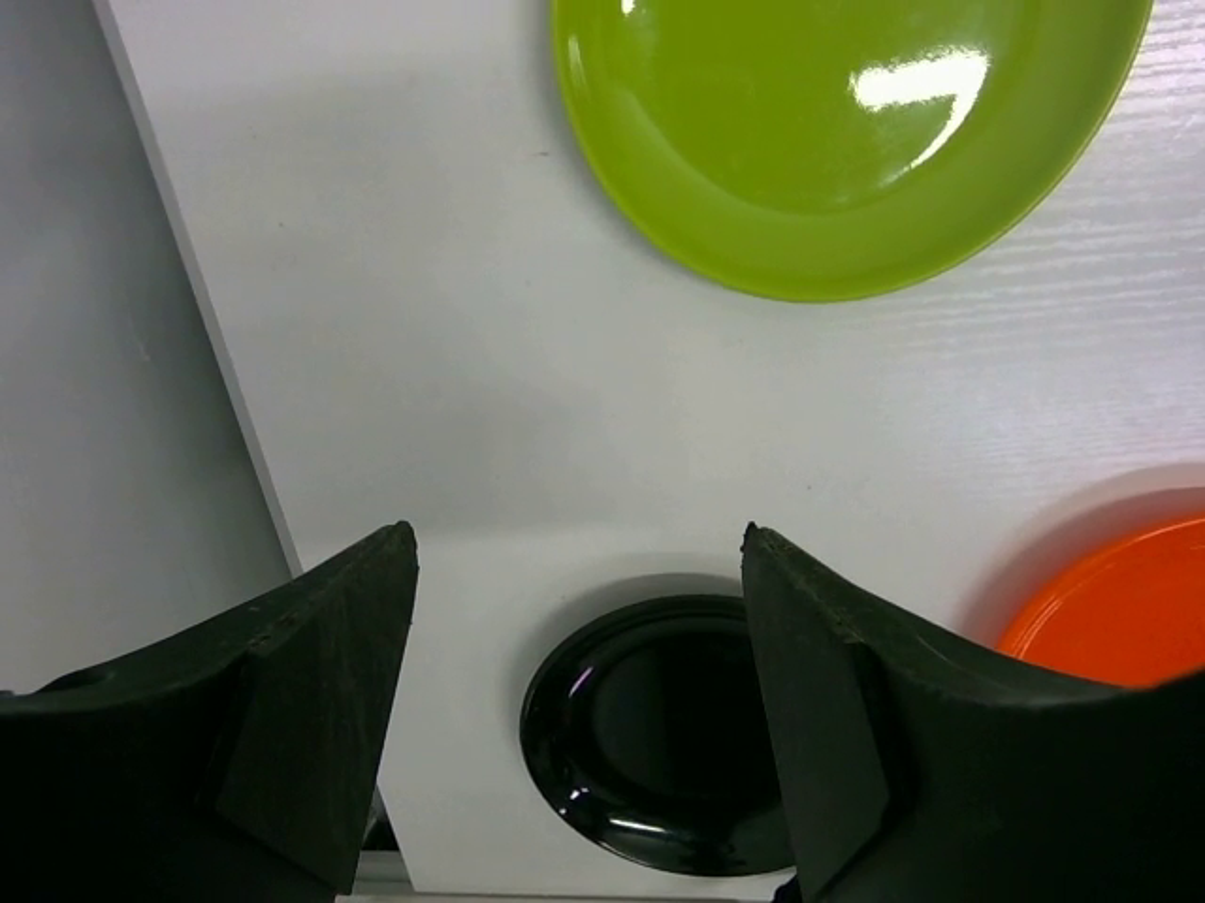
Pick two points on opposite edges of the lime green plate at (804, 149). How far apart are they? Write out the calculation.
Real size ≈ 13.6 cm
Edges: (584, 150), (1079, 150)
Size in pixels = 1079 − 584 = 495 px
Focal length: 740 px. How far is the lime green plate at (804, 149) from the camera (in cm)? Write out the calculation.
Distance from the camera = focal length × real size ÷ size in pixels = 740 × 13.6 ÷ 495 = 20.3 cm
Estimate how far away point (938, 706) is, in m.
0.062
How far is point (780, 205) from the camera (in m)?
0.219
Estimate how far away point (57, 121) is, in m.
0.268
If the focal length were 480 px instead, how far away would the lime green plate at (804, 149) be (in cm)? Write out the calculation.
Distance from the camera = focal length × real size ÷ size in pixels = 480 × 13.6 ÷ 495 = 13.2 cm
